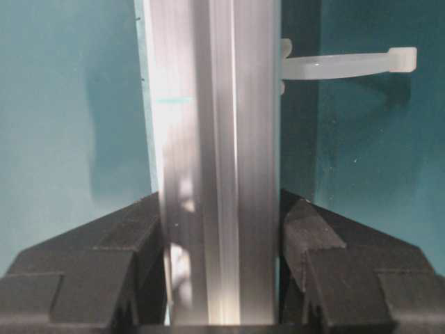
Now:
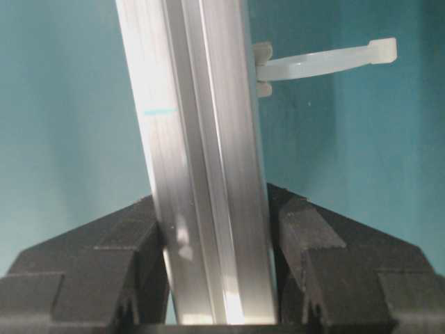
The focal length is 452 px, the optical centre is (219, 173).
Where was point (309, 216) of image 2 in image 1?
on the gripper
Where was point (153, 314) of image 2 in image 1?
on the gripper
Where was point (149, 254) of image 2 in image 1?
on the gripper
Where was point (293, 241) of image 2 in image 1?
on the gripper
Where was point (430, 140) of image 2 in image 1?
out of view
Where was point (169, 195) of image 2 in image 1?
moved
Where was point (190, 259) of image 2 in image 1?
moved
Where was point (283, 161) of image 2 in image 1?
hidden
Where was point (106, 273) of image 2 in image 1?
on the gripper
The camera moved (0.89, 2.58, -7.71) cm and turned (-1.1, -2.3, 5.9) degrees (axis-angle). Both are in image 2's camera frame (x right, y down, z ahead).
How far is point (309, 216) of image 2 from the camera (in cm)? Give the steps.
Match in image 1: it moves with the camera, so can't triangulate
Depth by eye ≈ 11.2 cm
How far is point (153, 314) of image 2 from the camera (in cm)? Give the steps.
Match in image 1: it moves with the camera, so can't triangulate
Depth by eye ≈ 11.9 cm
